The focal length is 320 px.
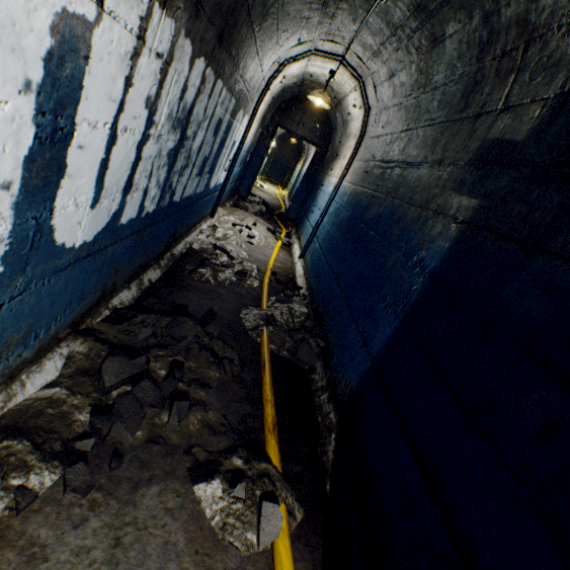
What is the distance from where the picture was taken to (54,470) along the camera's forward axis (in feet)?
4.29

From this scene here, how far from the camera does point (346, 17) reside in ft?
11.2

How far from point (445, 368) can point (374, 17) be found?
3.51 metres

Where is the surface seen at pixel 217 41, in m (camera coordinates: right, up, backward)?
(-0.42, 1.52, -1.98)

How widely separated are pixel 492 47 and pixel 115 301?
9.77 feet

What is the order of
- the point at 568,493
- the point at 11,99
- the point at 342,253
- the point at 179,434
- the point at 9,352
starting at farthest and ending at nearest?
1. the point at 342,253
2. the point at 179,434
3. the point at 9,352
4. the point at 568,493
5. the point at 11,99

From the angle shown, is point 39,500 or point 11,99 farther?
point 39,500

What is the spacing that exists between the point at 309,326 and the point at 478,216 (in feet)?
6.79

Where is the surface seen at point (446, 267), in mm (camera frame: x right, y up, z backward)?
(881, 96, -1745)

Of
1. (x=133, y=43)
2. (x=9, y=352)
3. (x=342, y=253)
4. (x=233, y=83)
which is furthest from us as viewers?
(x=342, y=253)

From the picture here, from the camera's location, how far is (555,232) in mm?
1214

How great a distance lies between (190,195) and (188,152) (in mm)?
794

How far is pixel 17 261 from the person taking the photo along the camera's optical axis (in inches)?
43.1

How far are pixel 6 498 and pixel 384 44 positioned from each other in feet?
14.9

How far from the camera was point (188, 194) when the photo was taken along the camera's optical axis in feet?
10.2

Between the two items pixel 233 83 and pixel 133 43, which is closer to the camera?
pixel 133 43

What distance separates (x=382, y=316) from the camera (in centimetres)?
219

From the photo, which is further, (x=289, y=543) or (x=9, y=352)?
(x=289, y=543)

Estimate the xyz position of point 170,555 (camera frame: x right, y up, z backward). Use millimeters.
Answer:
(-429, -1013, -1253)

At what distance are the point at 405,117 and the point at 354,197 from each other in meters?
1.04

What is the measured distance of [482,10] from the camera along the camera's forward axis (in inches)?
79.8

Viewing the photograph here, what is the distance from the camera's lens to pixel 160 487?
1447 mm

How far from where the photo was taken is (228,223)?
579cm
